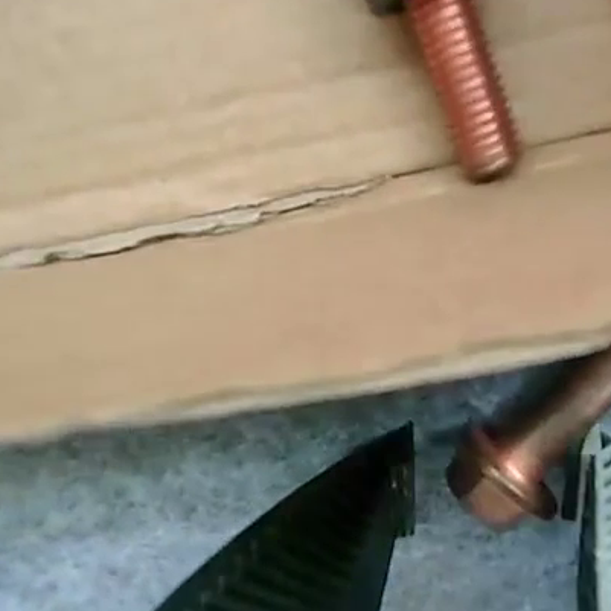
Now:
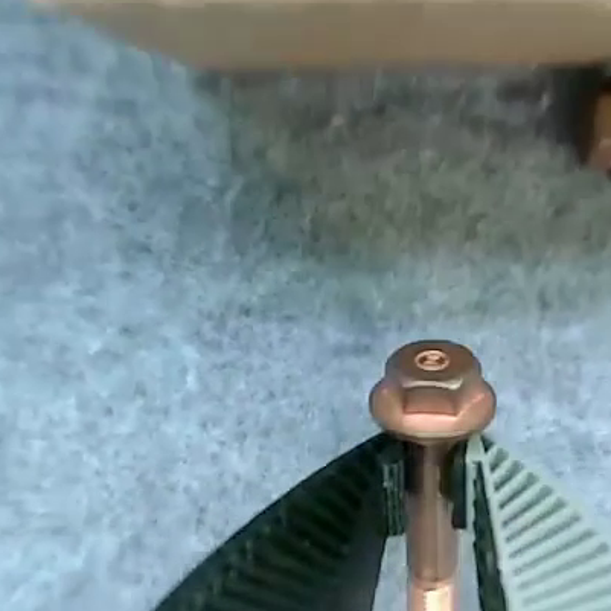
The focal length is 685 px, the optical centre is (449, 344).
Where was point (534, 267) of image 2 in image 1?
[157, 471]
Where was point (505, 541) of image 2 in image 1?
on the gripper
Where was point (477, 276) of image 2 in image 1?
[94, 490]
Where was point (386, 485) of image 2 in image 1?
on the gripper
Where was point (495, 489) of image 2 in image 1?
on the gripper
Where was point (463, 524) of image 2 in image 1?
on the gripper
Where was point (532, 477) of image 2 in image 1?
on the gripper
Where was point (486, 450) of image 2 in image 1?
on the gripper
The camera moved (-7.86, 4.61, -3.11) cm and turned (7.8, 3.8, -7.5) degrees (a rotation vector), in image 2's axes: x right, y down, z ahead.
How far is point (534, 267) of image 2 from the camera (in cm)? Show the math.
In image 1: (157, 471)
Lens distortion: small
Corrected for the turn = (157, 471) rotated by (-7.8, -3.8, 7.5) degrees = (70, 531)
Disparity in x = 70 − 534 = -464 px
Pixels from centre = 70 − 449 = -379 px
Depth = (focal length × move right − pixels from centre × move ahead) / disparity = (685 × (-7.86) − (-379) × (-3.11)) / (-464) = (-5384.1 − 1178.69) / (-464) = -6562.79 / (-464) = 14.1 cm
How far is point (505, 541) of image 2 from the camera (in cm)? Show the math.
In image 1: it moves with the camera, so can't triangulate
Depth by eye ≈ 9.4 cm
